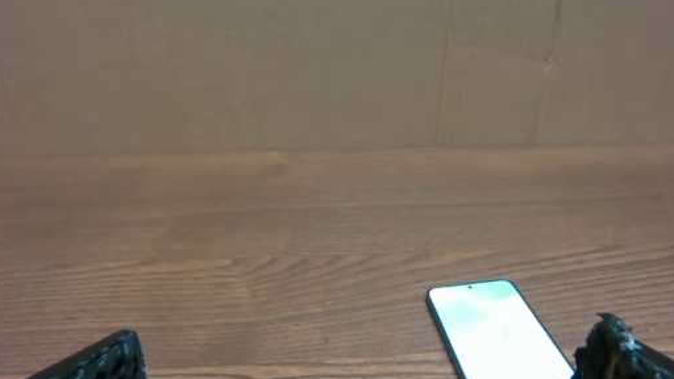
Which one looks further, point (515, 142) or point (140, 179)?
point (515, 142)

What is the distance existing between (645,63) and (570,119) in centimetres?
11.8

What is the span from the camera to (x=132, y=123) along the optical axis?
1.899 feet

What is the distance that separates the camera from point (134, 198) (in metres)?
0.50

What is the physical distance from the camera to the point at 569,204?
0.47m

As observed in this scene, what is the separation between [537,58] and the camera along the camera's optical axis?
0.56m

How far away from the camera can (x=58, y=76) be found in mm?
548

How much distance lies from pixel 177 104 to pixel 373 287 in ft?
1.23

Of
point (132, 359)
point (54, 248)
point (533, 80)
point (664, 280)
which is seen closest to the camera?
point (132, 359)

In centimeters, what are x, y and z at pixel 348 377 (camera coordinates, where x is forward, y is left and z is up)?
(28.2, -0.8, -12.6)

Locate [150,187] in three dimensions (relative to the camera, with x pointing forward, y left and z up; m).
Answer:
(0.522, 0.223, 0.002)

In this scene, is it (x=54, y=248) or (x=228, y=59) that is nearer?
(x=54, y=248)

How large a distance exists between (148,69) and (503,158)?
478 mm

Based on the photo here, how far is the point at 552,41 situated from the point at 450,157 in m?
0.20

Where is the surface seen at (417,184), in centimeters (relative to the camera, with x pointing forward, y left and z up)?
(51.6, -9.9, 0.5)

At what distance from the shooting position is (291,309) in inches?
13.31

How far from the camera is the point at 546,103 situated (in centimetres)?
59.1

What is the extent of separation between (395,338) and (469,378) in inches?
2.37

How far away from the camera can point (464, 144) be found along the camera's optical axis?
613mm

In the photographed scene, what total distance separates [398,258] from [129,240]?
265 millimetres

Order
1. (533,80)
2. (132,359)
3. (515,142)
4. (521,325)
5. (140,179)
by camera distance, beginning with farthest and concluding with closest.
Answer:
(515,142) → (533,80) → (140,179) → (521,325) → (132,359)

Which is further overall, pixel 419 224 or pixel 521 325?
pixel 419 224

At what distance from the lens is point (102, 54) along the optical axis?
539mm
